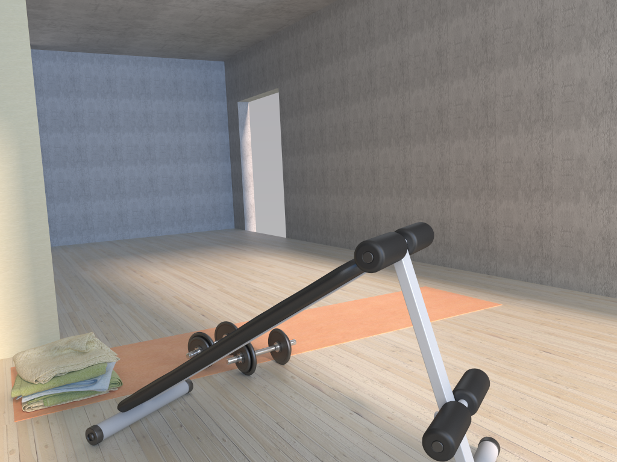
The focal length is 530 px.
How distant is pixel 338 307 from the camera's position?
11.7 feet

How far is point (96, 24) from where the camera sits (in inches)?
250

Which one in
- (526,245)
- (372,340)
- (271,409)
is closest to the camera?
(271,409)

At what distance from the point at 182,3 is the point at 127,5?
0.58 metres

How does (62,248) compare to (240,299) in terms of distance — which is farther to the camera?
(62,248)

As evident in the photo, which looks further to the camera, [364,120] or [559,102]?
[364,120]

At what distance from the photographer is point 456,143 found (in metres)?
4.56

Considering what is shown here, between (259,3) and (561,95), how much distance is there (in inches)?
139

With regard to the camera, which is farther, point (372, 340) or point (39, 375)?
point (372, 340)

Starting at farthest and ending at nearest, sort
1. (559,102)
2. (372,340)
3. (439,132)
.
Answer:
(439,132) → (559,102) → (372,340)

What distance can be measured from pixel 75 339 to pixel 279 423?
1.06 meters

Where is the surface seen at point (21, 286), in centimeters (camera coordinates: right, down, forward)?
(-154, 30, 287)

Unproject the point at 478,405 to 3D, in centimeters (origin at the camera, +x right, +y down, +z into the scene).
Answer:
(47, 48, 147)

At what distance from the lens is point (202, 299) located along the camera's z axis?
3984 mm

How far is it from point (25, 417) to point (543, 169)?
3519 mm

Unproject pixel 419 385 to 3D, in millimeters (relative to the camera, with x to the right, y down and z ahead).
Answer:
(467, 653, 2257)

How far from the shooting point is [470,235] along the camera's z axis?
452 centimetres

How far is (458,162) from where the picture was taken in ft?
15.0

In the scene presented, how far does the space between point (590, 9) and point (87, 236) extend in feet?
22.8

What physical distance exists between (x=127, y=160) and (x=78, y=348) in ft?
20.5

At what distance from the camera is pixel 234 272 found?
5042 millimetres

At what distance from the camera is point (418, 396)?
2.14 meters

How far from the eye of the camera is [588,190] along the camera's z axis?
141 inches
